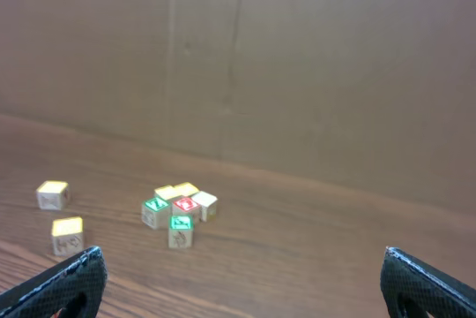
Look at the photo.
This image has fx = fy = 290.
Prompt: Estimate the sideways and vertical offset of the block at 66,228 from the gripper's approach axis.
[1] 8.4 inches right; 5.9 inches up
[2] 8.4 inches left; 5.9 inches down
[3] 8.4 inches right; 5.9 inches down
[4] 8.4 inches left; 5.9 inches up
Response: 2

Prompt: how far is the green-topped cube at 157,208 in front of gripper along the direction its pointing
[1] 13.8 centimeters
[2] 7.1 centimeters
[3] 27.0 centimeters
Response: 3

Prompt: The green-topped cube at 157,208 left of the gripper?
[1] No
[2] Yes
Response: 2

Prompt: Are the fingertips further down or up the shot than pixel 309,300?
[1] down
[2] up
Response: 2

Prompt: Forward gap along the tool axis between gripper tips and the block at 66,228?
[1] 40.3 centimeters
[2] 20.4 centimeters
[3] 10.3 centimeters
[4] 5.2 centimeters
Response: 2

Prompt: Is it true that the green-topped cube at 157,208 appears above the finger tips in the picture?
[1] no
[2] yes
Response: 2

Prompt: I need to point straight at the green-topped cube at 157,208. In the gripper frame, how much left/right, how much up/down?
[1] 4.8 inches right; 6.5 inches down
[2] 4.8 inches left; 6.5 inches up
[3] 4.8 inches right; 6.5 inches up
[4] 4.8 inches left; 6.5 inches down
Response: 4

